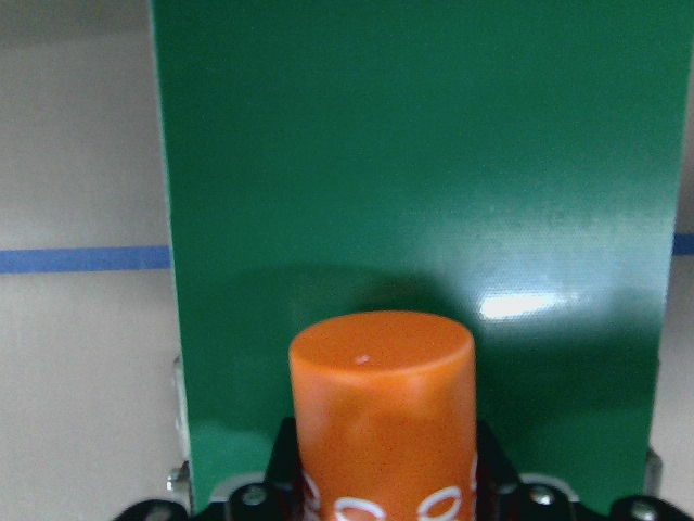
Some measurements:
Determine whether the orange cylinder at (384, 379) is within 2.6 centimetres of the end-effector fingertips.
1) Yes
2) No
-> 2
